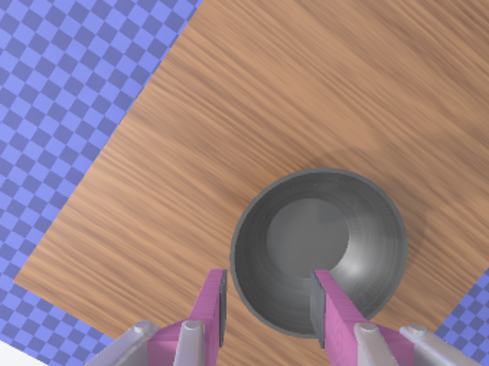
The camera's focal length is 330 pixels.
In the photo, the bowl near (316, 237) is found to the right of the gripper.
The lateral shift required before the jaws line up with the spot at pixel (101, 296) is 0.117 m left.
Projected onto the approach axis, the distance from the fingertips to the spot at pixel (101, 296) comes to 0.085 m.
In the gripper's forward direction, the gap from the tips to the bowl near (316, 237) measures 0.087 m.
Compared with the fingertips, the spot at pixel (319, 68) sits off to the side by 0.039 m right.
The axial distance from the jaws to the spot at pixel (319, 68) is 0.080 m.
